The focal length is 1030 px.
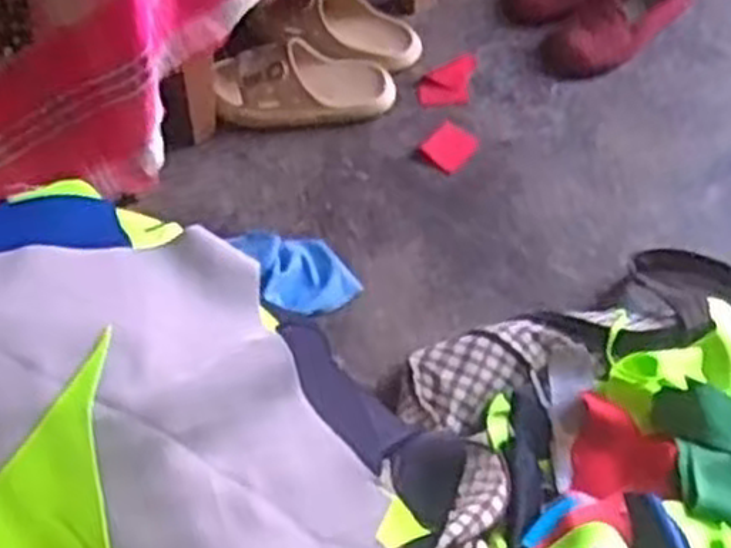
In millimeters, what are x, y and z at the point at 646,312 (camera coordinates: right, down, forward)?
(277, 38, 1033)

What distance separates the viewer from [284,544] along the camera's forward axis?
44.9 cm

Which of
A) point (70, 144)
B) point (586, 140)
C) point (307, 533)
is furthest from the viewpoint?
point (586, 140)

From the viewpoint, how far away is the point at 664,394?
93.8 cm

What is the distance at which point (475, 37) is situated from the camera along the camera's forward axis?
129.8cm

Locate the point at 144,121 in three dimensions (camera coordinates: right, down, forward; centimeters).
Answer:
(-18.4, -12.7, 85.8)

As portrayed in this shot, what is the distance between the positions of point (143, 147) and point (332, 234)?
11.65 inches

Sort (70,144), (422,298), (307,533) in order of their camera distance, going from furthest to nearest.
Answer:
(422,298), (70,144), (307,533)

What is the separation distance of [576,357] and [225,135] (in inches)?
18.53

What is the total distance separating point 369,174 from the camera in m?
1.178

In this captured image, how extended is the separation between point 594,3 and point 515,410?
57.8 centimetres

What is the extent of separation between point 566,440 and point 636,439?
0.063 metres

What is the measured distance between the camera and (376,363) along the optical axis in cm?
103.6

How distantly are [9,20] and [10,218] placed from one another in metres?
0.318

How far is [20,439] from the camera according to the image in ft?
1.448

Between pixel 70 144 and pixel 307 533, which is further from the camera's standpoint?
pixel 70 144

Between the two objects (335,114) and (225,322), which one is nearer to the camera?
(225,322)

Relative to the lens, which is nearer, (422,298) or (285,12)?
(422,298)

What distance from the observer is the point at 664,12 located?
1.308 metres

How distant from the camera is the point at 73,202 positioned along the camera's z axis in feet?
1.852

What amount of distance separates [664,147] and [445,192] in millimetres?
264

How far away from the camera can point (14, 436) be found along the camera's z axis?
0.442 metres

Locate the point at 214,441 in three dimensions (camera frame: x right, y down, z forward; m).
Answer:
(-0.066, 0.074, 0.450)
